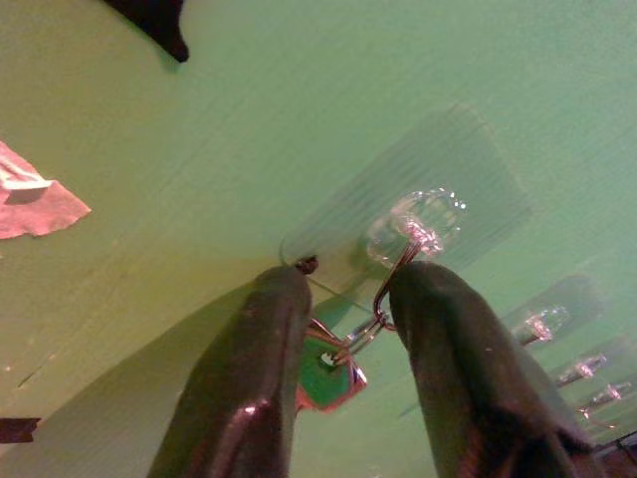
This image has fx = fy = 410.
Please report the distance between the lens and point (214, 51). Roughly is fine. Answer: ~66 mm
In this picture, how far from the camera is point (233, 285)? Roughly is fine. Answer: ~100 mm
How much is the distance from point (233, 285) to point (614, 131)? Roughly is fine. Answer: ~102 mm
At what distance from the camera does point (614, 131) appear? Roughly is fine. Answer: ~100 mm
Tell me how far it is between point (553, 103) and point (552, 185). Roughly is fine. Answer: ~24 mm
